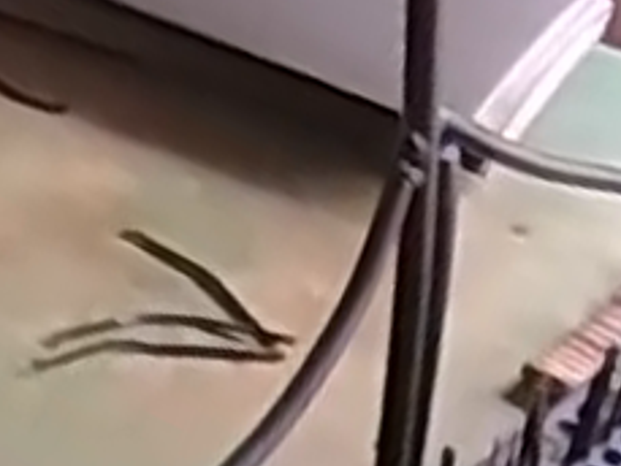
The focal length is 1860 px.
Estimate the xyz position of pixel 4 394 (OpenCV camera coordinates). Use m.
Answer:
(-0.125, 0.066, 0.752)

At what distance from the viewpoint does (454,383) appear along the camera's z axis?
0.771 meters

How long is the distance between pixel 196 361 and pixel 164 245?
0.288 feet

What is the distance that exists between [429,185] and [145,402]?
28.1cm

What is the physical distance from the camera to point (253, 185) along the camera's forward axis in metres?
0.896

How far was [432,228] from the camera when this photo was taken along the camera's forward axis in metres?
0.513

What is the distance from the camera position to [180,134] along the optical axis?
924 millimetres

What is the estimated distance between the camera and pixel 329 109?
88.3 cm

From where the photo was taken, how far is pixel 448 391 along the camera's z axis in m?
0.771

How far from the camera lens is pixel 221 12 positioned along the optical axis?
1.080 meters

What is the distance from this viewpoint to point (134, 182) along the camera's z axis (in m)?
0.891

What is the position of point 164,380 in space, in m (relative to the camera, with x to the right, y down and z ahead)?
(-0.061, 0.061, 0.768)

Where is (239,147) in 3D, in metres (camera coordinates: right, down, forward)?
(-0.035, -0.042, 0.907)

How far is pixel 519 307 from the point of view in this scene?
841mm
